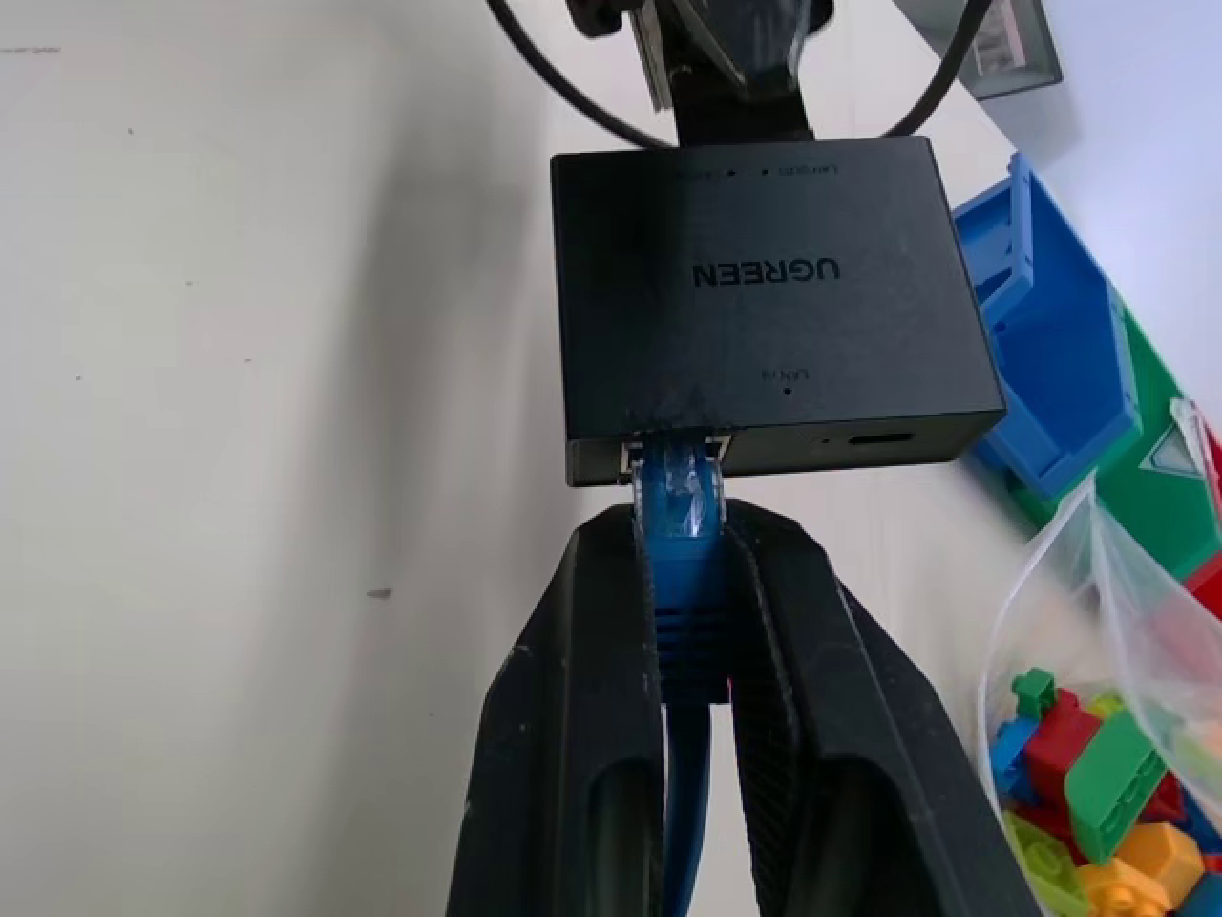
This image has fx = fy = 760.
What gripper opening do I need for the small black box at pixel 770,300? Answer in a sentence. Edge to edge, the small black box at pixel 770,300 spans 0.062 meters.
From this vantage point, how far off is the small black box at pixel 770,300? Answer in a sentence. Judging by eye, the small black box at pixel 770,300 is 0.110 meters from the camera.
